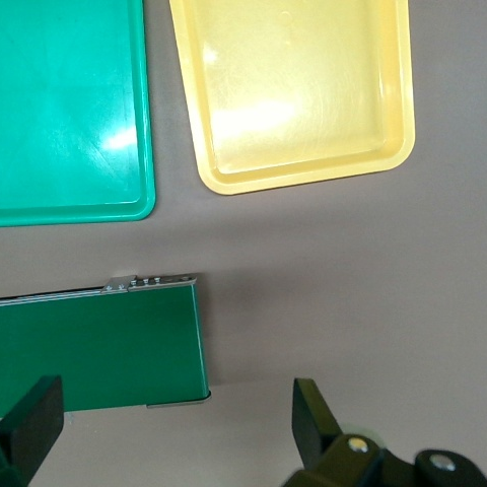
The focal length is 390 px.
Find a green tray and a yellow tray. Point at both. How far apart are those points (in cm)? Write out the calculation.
Green tray: at (44, 90), depth ≈ 49.2 cm
Yellow tray: at (298, 85), depth ≈ 48.6 cm
Difference in the image plane ≈ 32.0 cm
Depth difference = 49.2 - 48.6 = 0.6 cm
Distance = √(difference in the image plane² + depth difference²) = √(32.0² + 0.6²) = 32.0 cm
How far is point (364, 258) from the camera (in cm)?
52.8
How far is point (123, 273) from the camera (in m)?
0.54
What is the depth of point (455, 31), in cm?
47.4
